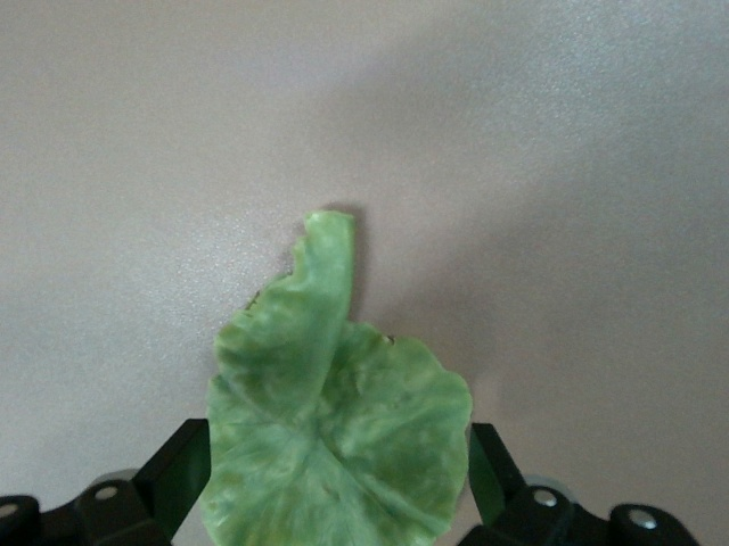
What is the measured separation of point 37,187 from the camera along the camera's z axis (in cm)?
15.9

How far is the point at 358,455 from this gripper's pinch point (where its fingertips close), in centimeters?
1.0

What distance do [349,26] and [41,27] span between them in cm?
10.5

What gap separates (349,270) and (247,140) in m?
0.058

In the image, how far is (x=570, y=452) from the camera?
169 mm

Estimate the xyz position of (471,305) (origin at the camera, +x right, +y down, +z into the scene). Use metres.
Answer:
(0.037, 0.010, 0.161)

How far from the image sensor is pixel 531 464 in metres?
0.171

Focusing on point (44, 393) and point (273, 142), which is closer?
point (273, 142)

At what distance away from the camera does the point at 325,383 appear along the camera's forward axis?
0.537 feet

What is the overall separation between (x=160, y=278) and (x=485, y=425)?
127mm

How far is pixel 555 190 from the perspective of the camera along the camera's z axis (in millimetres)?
152

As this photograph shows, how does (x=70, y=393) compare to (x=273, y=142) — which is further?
(x=70, y=393)

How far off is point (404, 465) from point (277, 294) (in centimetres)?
8.1

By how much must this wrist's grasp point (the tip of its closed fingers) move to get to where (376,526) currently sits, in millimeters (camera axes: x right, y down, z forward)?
(14, 35, 8)

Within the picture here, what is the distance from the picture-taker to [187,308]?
0.165 m

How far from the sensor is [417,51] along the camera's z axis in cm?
14.6

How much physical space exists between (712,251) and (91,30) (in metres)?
0.228

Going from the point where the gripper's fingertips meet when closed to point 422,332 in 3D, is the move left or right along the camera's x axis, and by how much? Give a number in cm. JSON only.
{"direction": "right", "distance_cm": 3.0}

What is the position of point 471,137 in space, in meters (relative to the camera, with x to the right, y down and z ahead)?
(0.035, -0.048, 0.150)

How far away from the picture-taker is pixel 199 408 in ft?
0.566

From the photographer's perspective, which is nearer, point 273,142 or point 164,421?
point 273,142

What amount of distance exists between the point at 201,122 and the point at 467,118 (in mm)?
92

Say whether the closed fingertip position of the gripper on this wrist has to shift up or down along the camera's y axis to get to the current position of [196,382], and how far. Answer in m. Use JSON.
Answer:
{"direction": "up", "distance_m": 0.022}

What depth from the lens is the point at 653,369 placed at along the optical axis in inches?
6.38

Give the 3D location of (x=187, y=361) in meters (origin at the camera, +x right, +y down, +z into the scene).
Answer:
(-0.069, 0.032, 0.169)
